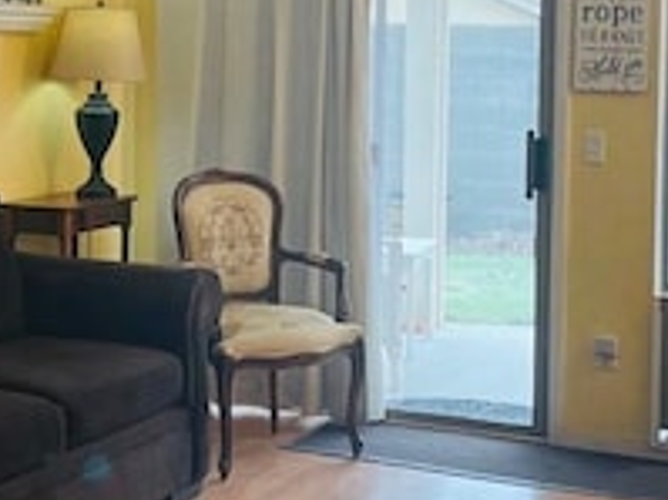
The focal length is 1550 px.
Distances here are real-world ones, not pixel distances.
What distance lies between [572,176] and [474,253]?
1.67 ft

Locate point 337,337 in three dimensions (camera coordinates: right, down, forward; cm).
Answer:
(1, 29, 526)

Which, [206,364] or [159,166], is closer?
[206,364]

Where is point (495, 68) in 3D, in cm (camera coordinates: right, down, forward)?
(58, -66, 559)

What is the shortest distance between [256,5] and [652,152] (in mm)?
1558

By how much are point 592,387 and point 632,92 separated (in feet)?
3.42

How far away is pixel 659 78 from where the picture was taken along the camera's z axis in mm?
5275

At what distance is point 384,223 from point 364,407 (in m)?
0.68

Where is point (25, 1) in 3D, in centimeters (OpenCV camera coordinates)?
(-109, -88, 540)

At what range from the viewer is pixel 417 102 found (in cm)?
571

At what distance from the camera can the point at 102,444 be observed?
173 inches

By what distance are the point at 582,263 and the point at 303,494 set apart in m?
1.32

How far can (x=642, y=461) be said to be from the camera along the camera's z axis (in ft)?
17.6

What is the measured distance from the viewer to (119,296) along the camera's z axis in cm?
483

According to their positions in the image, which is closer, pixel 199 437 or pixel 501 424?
pixel 199 437

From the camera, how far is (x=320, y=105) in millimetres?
5677

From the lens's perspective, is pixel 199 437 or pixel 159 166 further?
pixel 159 166

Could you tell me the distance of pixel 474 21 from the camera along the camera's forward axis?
18.4ft

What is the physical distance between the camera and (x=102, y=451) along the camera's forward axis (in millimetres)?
4393

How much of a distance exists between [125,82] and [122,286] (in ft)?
3.60

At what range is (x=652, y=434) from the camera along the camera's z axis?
5.44m
